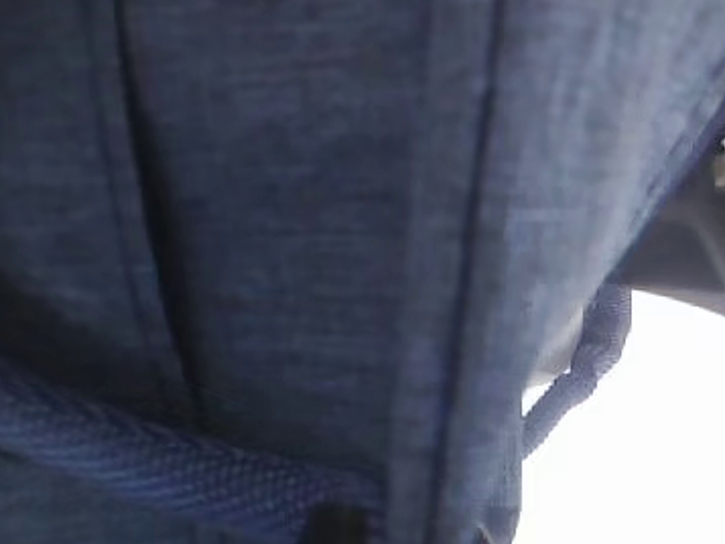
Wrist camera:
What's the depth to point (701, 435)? approximately 0.390 m
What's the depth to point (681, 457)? approximately 0.389 m
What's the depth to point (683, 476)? approximately 0.390 m
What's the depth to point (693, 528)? approximately 0.396 m
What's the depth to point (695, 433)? approximately 0.389 m
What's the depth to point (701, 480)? approximately 0.394 m
